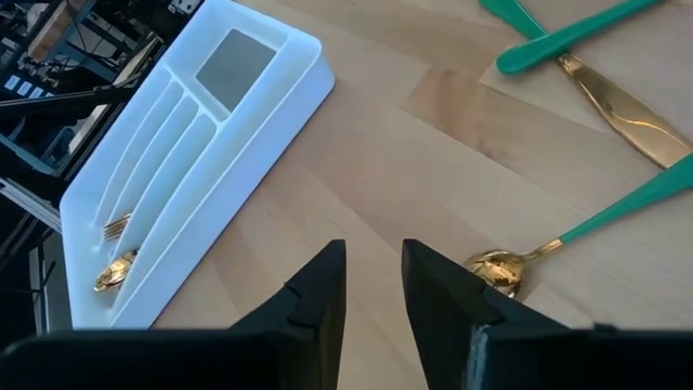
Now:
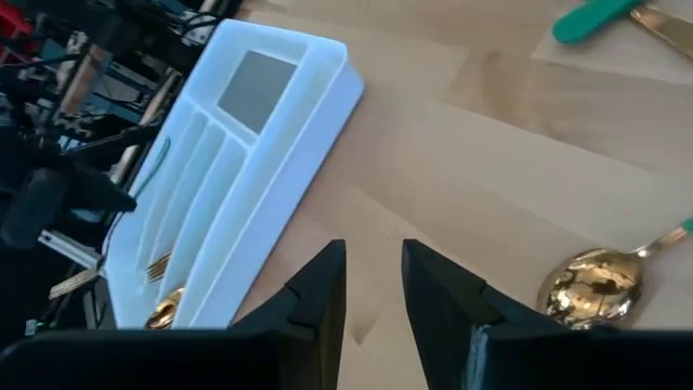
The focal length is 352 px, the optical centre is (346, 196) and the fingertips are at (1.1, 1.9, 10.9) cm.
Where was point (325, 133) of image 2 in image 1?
[292, 121]
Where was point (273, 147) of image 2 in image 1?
[243, 126]
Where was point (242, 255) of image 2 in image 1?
[200, 222]
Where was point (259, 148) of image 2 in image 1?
[229, 125]
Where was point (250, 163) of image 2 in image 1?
[219, 138]
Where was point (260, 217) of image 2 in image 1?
[222, 188]
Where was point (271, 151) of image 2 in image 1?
[240, 129]
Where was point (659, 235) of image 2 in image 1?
[542, 243]
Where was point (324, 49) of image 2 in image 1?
[301, 41]
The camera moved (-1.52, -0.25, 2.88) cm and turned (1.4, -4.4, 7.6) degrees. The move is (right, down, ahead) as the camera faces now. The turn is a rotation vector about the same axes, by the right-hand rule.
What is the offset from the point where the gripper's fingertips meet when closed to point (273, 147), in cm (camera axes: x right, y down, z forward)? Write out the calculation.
Match in image 1: (243, 126)
Lens distortion: small
With the camera's turn undone = (243, 126) rotated by (-1.4, 4.4, -7.6) degrees = (265, 148)
Disparity in x = 265 - 273 = -8 px, too small to triangulate
Depth by eye ~ 34.8 cm
Right of the camera = (x - centre x) * depth / focal length = (273 - 346) * 34.8 / 352 = -7.2 cm
Down from the camera = (y - centre y) * depth / focal length = (147 - 196) * 34.8 / 352 = -4.8 cm
From the fingertips = (right, down, depth) - fingertips = (-7.2, -4.8, 34.8) - (1.1, 1.9, 10.9) = (-8.3, -6.7, 23.9) cm
Between the fingers? no
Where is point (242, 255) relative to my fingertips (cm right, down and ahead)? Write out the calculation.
Match in image 1: (200, 222)
Lens distortion: small
With the camera's turn undone = (200, 222) rotated by (-1.4, 4.4, -7.6) degrees = (235, 247)
Disparity in y = 247 - 255 = -8 px, too small to triangulate
Depth by eye ~ 32.8 cm
Right of the camera = (x - centre x) * depth / focal length = (242 - 346) * 32.8 / 352 = -9.7 cm
Down from the camera = (y - centre y) * depth / focal length = (255 - 196) * 32.8 / 352 = 5.5 cm
From the fingertips = (right, down, depth) - fingertips = (-9.7, 5.5, 32.8) - (1.1, 1.9, 10.9) = (-10.8, 3.6, 21.9) cm
Between the fingers? no
